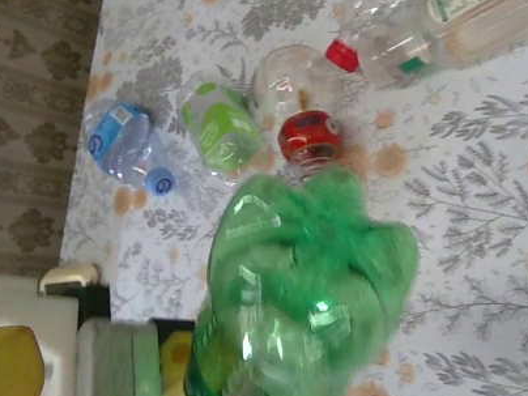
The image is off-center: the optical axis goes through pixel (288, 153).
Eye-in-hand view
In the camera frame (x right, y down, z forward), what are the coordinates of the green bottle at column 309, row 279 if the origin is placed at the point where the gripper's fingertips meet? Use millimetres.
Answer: (4, -2, 44)
